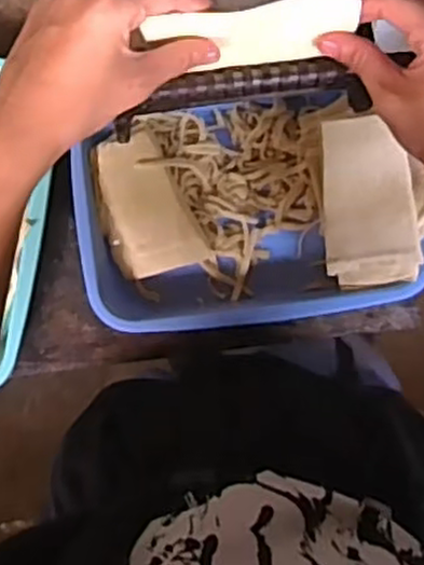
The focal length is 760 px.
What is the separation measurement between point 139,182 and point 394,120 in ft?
0.97

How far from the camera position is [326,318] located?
72.8 centimetres

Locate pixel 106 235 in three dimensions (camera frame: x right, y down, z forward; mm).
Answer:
(-101, -45, 719)

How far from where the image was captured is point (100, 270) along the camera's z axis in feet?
2.28

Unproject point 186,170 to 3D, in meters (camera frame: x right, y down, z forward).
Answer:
(-0.025, -0.105, 0.714)

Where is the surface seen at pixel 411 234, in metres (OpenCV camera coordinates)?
(0.167, -0.042, 0.657)

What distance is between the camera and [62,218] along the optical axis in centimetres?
71.4

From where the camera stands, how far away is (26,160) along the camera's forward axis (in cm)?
39.9

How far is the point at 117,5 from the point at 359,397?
41.1 cm

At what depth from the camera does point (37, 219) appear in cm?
68.4

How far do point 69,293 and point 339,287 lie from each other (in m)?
0.25

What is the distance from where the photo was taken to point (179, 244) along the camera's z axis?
712 mm

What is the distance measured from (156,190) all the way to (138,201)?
0.065 ft

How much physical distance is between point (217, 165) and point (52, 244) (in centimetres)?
17.4

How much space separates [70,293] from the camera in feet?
2.36

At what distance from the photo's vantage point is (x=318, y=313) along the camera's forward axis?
71.3 cm

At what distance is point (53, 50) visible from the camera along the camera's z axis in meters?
0.39

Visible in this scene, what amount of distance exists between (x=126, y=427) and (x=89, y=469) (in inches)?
1.71
